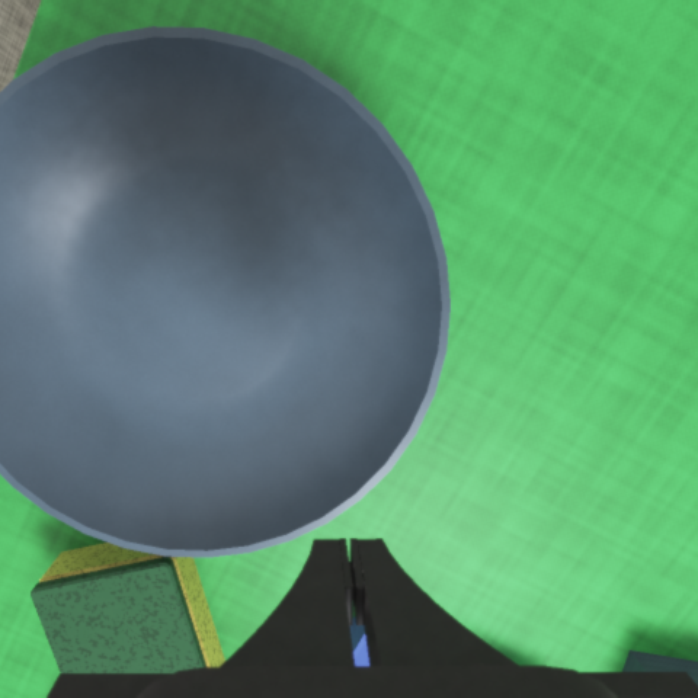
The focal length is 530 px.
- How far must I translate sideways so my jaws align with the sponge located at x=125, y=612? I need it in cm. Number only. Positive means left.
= +8.4
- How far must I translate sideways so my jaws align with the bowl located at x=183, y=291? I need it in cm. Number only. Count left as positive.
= +6.0
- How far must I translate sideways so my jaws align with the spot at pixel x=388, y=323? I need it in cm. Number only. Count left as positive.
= -2.0
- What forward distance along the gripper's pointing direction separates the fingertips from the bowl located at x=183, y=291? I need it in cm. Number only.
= 8.6
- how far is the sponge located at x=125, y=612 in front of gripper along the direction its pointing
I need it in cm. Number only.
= 6.1
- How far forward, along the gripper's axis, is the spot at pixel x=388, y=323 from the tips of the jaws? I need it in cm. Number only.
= 7.1
